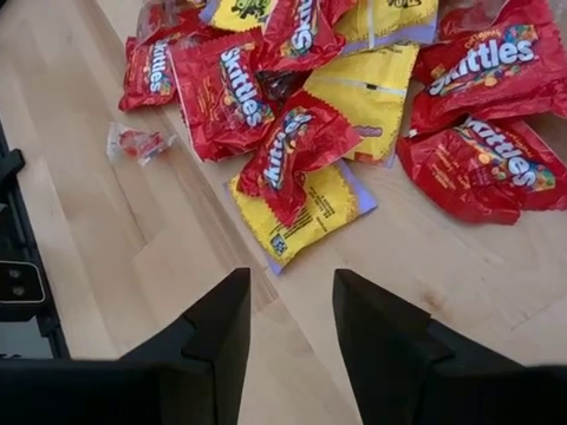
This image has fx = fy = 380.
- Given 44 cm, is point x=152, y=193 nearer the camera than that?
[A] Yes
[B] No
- A
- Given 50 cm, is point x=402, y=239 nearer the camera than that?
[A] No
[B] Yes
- B
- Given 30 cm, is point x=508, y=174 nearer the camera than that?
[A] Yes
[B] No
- A
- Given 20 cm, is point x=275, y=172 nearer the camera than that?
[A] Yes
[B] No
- B
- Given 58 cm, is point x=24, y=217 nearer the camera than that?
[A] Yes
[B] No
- A
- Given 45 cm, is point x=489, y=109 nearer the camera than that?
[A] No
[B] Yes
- B
